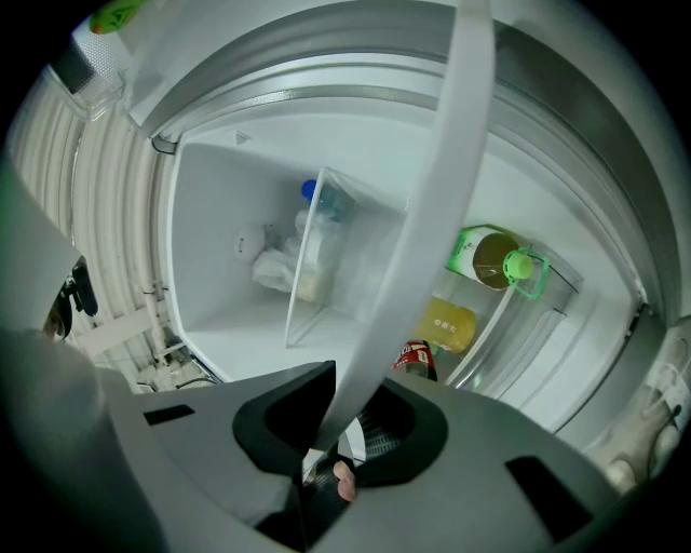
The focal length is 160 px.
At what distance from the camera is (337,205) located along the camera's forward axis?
14.87 inches

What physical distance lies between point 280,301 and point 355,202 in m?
0.426

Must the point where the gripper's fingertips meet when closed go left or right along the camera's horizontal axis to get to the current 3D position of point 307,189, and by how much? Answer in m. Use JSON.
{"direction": "left", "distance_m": 0.072}

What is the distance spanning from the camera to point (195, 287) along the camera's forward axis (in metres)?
0.303

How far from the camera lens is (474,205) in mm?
198

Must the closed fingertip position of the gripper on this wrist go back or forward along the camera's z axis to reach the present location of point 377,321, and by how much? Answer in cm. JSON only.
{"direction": "back", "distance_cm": 5.4}

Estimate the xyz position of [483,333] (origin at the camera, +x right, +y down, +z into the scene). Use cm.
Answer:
(26.0, 9.8, 24.8)

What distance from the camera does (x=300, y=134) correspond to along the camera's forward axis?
0.513ft

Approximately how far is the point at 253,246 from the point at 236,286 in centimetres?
12.5

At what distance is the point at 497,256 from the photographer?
18.5cm

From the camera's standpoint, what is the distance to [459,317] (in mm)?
281

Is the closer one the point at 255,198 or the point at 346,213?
the point at 255,198

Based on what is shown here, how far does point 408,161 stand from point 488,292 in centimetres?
45.6

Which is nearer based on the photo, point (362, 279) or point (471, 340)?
point (471, 340)

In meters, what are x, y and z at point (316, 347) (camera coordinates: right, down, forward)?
(-0.078, 0.179, 0.424)

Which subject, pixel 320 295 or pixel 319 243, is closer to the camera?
pixel 319 243

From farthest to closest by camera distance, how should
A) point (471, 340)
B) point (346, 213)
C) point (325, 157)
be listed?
point (346, 213)
point (471, 340)
point (325, 157)

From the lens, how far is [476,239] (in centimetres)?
20.8

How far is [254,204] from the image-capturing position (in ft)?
1.232

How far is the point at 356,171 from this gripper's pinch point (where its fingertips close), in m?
0.272

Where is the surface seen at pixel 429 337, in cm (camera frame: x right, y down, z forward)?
(16.9, 11.3, 30.0)

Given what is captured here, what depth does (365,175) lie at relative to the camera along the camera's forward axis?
24.9 centimetres

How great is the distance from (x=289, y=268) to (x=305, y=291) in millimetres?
77

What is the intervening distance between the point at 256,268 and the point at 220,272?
0.316 ft

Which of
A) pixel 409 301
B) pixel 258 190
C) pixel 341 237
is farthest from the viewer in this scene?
pixel 341 237

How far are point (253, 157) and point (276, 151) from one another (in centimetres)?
7.7

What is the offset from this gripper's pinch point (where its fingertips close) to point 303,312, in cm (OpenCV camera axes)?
(-13.5, 5.4, 43.7)
